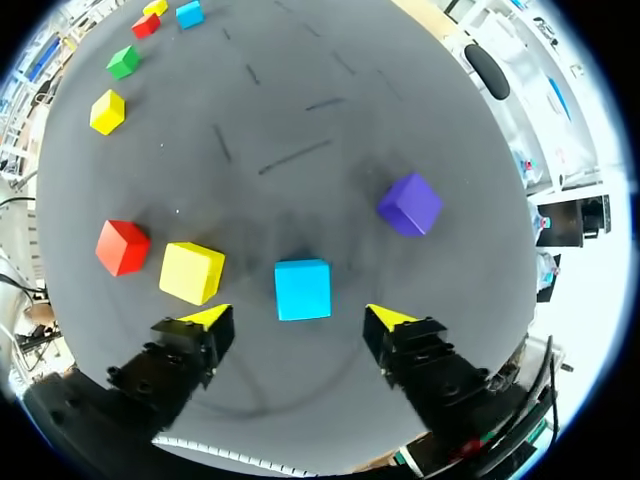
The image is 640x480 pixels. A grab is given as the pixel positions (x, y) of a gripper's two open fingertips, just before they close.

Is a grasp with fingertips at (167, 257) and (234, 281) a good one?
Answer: Yes

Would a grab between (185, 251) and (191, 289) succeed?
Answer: No

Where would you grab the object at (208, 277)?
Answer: [[181, 232], [196, 307]]

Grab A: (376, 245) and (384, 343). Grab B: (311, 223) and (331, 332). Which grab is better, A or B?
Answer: B

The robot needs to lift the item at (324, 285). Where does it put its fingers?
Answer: [[260, 285], [340, 282]]

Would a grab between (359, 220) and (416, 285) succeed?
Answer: No

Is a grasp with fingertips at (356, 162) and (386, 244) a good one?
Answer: No

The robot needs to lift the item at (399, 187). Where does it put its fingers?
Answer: [[387, 169], [414, 247]]

